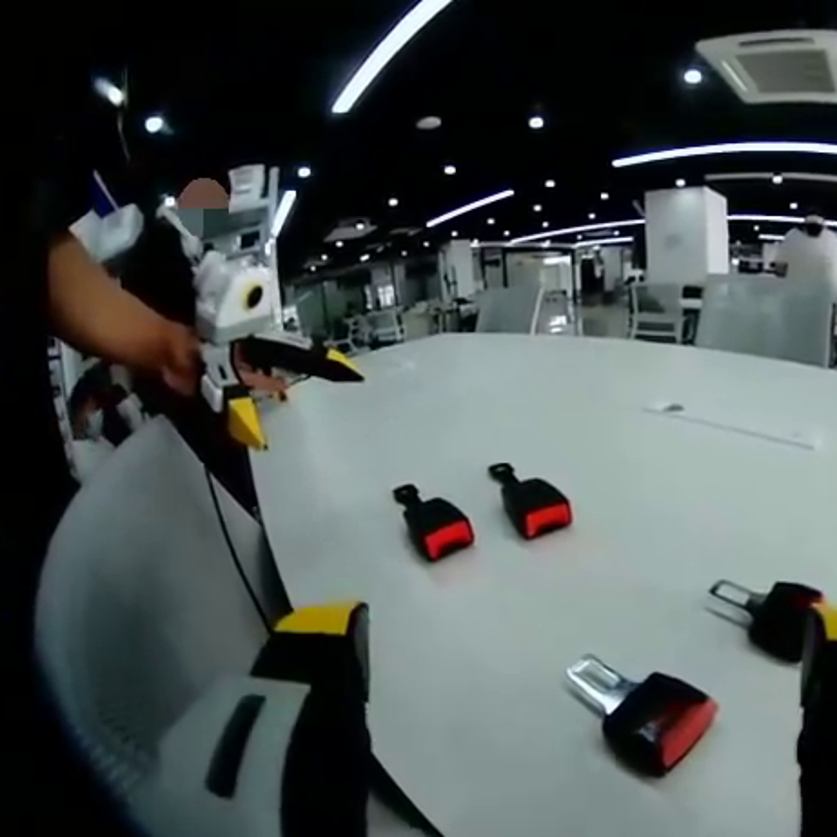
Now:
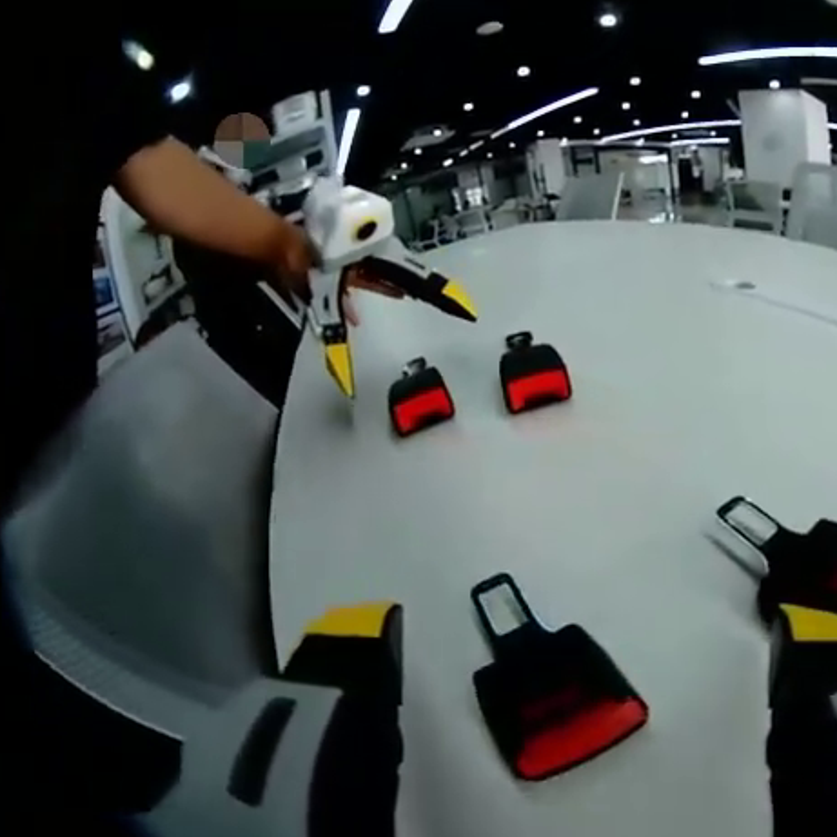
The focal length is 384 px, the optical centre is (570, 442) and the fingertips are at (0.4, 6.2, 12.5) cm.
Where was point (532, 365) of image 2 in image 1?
[539, 500]
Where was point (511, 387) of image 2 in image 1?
[525, 519]
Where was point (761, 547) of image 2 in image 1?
[745, 607]
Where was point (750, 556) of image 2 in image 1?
[738, 615]
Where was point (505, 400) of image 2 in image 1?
[516, 527]
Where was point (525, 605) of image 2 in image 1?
[613, 670]
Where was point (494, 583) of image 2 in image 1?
[582, 661]
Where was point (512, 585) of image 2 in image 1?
[597, 660]
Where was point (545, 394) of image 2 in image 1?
[552, 523]
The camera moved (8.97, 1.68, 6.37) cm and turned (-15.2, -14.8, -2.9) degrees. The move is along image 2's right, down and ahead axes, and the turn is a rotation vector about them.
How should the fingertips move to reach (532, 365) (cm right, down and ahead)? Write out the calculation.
In image 1: (539, 500)
Lens distortion: small
With the camera's turn undone = (539, 500) rotated by (15.2, 14.8, 2.9) degrees = (639, 398)
Disparity in x = 639 − 532 = 107 px
Pixels from centre = 639 − 570 = 69 px
Depth = (focal length × move right − pixels from centre × move ahead) / disparity = (384 × 8.97 − 69 × 6.37) / 107 = (3444.48 − 439.53) / 107 = 3004.95 / 107 = 28.1 cm
Right of the camera = (x − centre x) × depth / focal length = (532 − 570) × 28.1 / 384 = -2.8 cm
Down from the camera = (y − centre y) × depth / focal length = (365 − 442) × 28.1 / 384 = -5.6 cm
From the fingertips = (right, down, depth) − fingertips = (-2.8, -5.6, 28.1) − (0.4, 6.2, 12.5) = (-3.2, -11.8, 15.6) cm
Would closing now pinch that exact spot? no
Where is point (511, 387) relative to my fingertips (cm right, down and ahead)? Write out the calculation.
In image 1: (525, 519)
Lens distortion: small
With the camera's turn undone = (525, 519) rotated by (15.2, 14.8, 2.9) degrees = (624, 416)
Disparity in x = 624 − 511 = 113 px
Pixels from centre = 624 − 570 = 54 px
Depth = (focal length × move right − pixels from centre × move ahead) / disparity = (384 × 8.97 − 54 × 6.37) / 113 = (3444.48 − 343.98) / 113 = 3100.5 / 113 = 27.4 cm
Right of the camera = (x − centre x) × depth / focal length = (511 − 570) × 27.4 / 384 = -4.2 cm
Down from the camera = (y − centre y) × depth / focal length = (387 − 442) × 27.4 / 384 = -3.9 cm
From the fingertips = (right, down, depth) − fingertips = (-4.2, -3.9, 27.4) − (0.4, 6.2, 12.5) = (-4.6, -10.1, 14.9) cm
Would closing now pinch that exact spot? no
